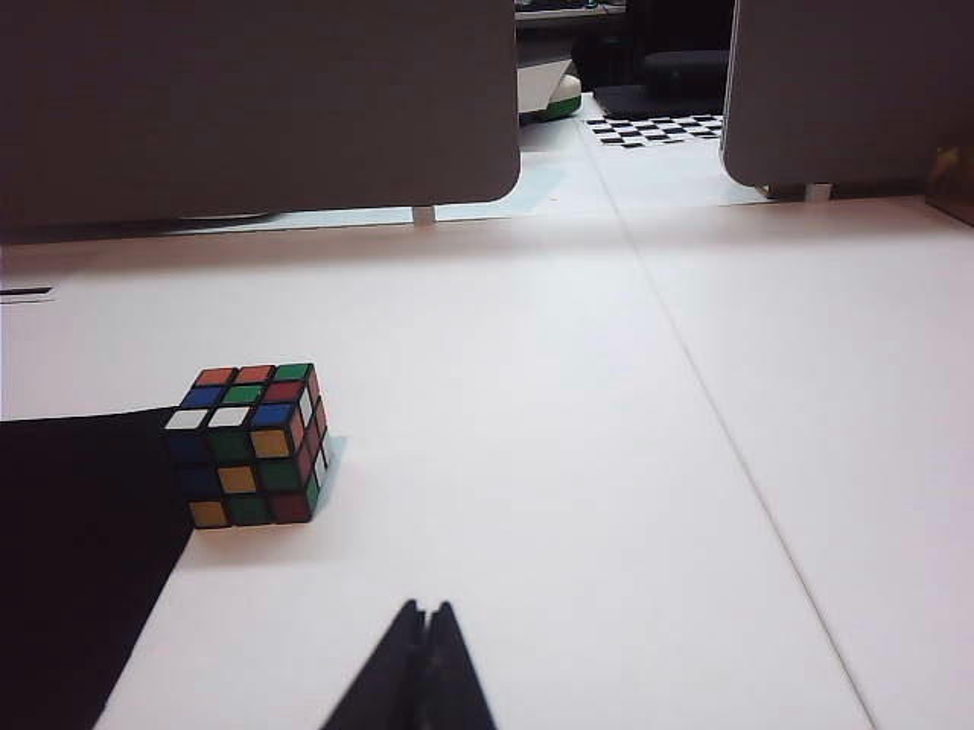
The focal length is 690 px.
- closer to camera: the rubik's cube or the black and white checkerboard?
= rubik's cube
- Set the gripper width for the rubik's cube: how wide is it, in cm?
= 7.7
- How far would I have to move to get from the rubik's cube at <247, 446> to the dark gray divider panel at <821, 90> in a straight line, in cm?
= 60.1
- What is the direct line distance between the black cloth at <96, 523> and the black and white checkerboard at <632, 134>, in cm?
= 87.5
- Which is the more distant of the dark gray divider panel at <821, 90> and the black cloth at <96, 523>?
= dark gray divider panel
